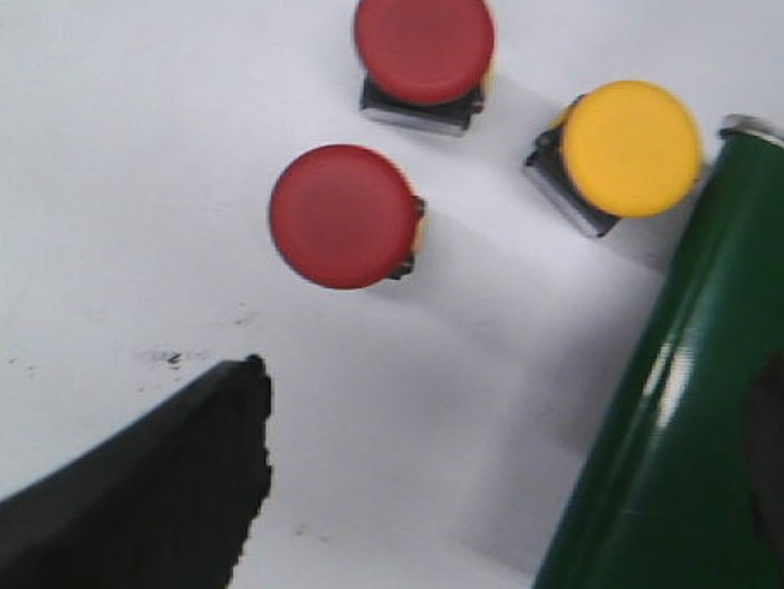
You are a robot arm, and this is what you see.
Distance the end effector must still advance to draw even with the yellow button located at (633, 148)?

roughly 12.7 cm

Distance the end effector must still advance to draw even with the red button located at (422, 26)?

roughly 13.5 cm

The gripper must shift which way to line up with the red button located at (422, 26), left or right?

left

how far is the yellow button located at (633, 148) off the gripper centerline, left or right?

right: 3.5 cm

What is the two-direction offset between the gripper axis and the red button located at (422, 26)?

left: 2.2 cm, up: 4.2 cm

